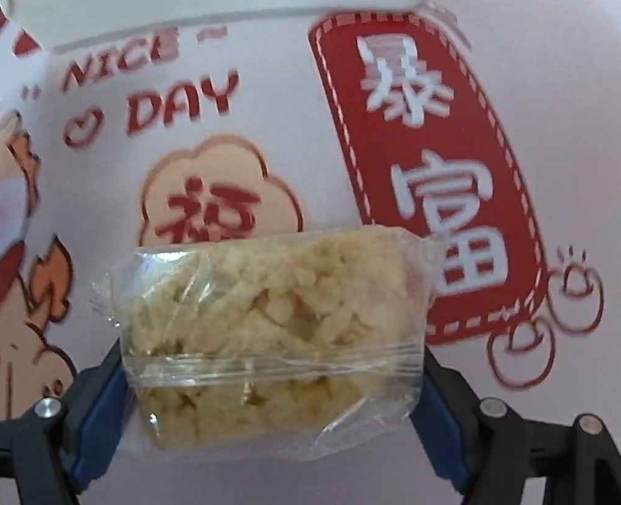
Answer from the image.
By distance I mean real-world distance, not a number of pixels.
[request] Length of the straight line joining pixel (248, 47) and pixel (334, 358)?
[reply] approx. 205 millimetres
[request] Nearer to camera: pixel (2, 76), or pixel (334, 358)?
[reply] pixel (334, 358)
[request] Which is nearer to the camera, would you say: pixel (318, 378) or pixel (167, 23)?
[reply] pixel (318, 378)
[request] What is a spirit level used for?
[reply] A spirit level is used to check whether a surface is perfectly horizontal or vertical.
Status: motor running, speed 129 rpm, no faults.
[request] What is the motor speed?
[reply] The motor speed is 129 rpm.
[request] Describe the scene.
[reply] A pale yellow, crumbly block in clear plastic wrap sits between two black gripper fingers with blue pads. Behind it is a light surface printed with red English and Chinese lettering, a red banner and cartoon drawings.
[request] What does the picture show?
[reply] A gripper's two fingers are on either side of a clear-wrapped, pale yellow crumbly block over a printed, cartoon-decorated surface.
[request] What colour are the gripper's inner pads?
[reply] Dark blue.
